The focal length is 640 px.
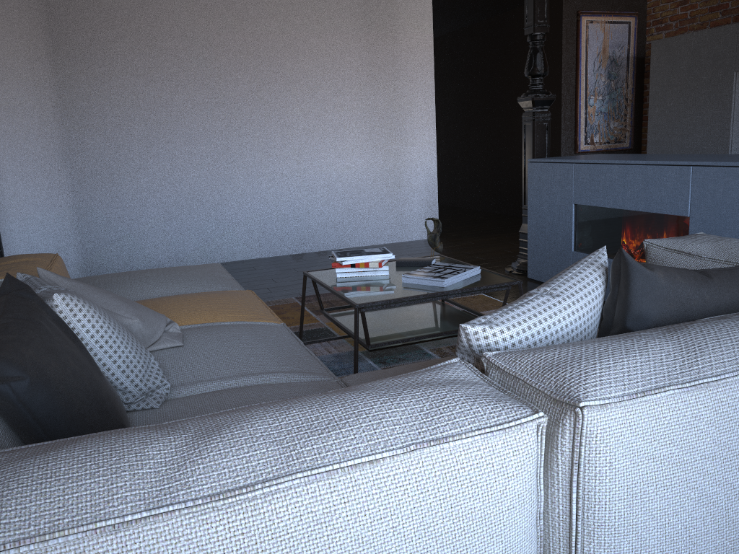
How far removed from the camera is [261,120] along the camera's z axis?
5.75 m

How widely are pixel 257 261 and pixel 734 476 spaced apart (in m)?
5.09

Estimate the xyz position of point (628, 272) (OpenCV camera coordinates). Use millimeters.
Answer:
(528, -18, 1302)

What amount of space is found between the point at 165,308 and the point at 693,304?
1.91m

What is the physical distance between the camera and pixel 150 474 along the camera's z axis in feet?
2.53

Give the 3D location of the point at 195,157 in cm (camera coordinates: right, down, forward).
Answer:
(-153, -108, 561)

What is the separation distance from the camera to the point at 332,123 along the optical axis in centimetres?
599

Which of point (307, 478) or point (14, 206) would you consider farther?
point (14, 206)

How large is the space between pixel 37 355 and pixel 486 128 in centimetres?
772

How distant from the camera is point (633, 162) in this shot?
11.4ft

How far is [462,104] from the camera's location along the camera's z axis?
879 centimetres

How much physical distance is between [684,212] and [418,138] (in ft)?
11.5

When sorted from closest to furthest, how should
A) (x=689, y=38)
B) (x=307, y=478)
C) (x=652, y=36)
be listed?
(x=307, y=478)
(x=689, y=38)
(x=652, y=36)

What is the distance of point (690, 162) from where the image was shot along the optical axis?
10.2ft

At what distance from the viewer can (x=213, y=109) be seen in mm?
5586

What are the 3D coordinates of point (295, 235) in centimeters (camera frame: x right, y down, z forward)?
(-70, -43, 606)

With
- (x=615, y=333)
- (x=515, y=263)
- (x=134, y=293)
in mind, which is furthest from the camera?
(x=515, y=263)

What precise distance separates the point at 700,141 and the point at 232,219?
4284mm

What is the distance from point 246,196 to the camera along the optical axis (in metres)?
5.83

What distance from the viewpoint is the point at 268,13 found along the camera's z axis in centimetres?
560

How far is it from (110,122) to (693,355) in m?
5.24

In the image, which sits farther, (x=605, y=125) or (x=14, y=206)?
(x=605, y=125)

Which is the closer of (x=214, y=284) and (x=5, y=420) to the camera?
(x=5, y=420)
